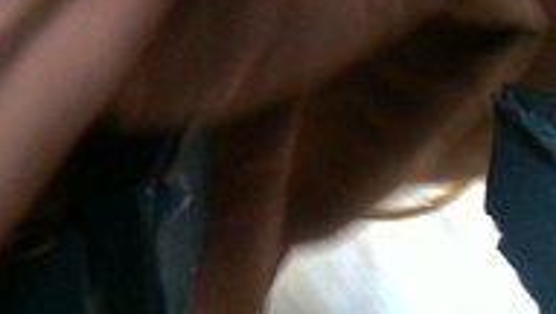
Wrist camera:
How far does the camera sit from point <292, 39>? 97 mm.
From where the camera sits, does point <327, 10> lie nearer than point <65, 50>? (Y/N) N.
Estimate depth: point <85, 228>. 73 mm.
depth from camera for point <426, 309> 341 mm.
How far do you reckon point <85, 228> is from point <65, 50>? 21 mm.
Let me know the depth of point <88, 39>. 65 mm.
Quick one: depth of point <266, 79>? 86 mm.
